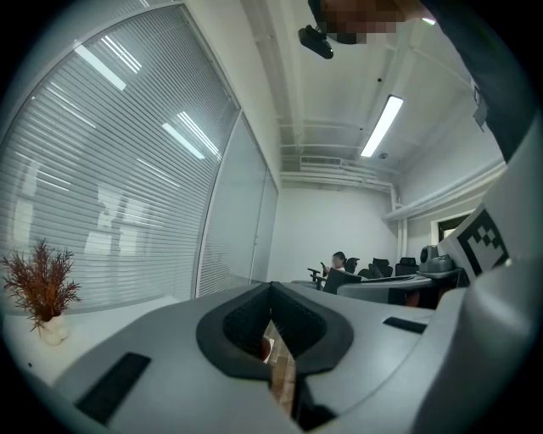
As for the point at (215, 169) and the point at (330, 169), the farther away is the point at (330, 169).
The camera sees the point at (385, 246) at a depth of 2.56 meters.
Checking the point at (230, 241) against the point at (370, 192), the one with less depth is the point at (230, 241).
